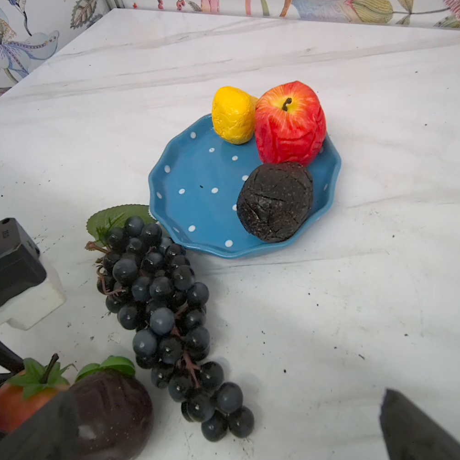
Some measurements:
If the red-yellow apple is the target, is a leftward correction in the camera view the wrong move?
Yes.
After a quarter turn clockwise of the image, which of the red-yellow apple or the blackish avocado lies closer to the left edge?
The blackish avocado.
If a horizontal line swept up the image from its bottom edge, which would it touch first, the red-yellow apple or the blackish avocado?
The blackish avocado.
